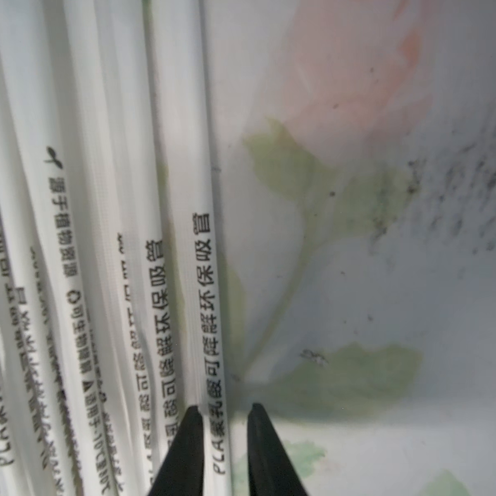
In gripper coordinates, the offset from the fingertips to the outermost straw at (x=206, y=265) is zero centimetres left, four centimetres up and two centimetres forward.
